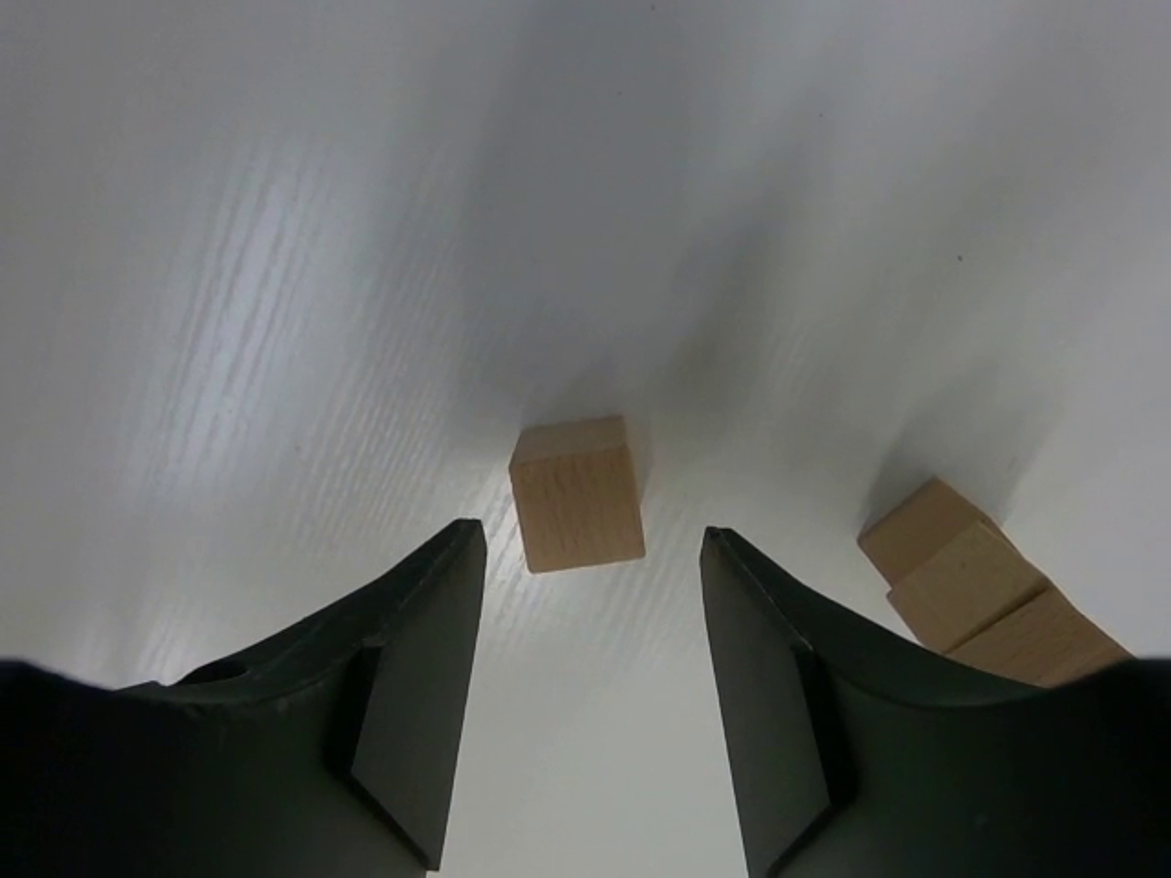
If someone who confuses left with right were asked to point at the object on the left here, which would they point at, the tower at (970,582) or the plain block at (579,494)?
the tower
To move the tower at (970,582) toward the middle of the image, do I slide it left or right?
left
